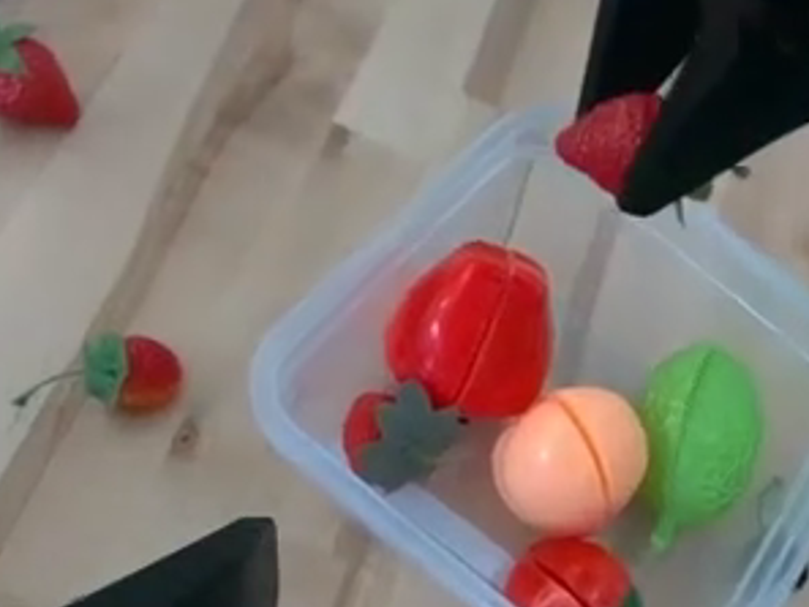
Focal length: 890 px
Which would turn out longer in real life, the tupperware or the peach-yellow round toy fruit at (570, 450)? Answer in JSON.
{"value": "tupperware"}
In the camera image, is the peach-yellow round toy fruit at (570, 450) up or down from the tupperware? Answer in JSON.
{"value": "down"}
